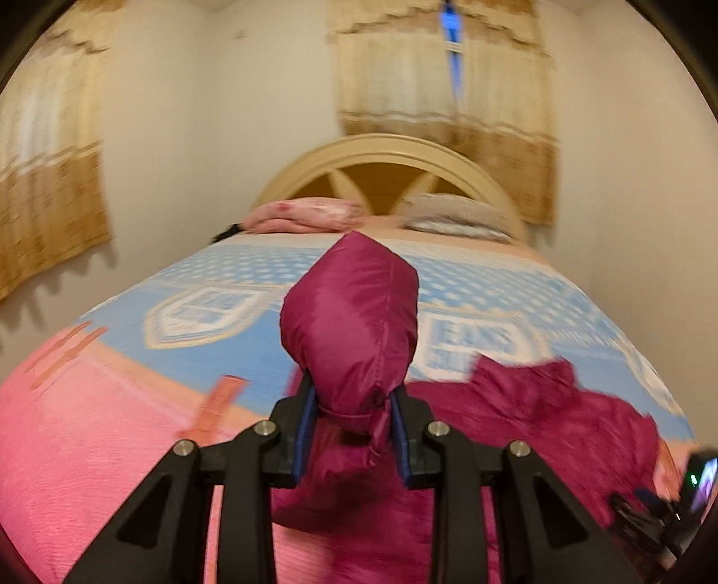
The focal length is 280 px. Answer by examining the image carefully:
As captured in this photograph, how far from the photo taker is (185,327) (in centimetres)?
48.8

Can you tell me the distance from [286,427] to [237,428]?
10.73 inches

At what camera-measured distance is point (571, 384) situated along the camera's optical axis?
0.930 feet

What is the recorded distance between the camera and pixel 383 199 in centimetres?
158.3

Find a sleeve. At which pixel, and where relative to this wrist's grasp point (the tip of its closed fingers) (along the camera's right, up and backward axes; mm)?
[350,324], offset (0, 28, 29)

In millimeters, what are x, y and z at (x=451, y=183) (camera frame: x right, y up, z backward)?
(595, 731, -1443)

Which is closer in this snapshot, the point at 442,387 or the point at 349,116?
the point at 442,387

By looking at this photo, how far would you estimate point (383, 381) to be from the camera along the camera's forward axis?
3.65 inches

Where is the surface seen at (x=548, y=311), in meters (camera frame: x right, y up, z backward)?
(0.503, -0.013, -0.572)

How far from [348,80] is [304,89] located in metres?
0.315

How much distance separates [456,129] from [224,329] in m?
1.632

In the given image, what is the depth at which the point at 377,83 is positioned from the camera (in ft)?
4.284

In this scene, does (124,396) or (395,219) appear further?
(395,219)

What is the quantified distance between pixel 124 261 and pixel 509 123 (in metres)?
2.489

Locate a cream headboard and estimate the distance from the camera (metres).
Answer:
[381, 153], 1.461 metres

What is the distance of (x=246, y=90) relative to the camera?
4.754 ft

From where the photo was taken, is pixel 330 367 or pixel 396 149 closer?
pixel 330 367

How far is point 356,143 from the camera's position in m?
1.466

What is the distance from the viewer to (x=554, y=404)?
0.277 meters
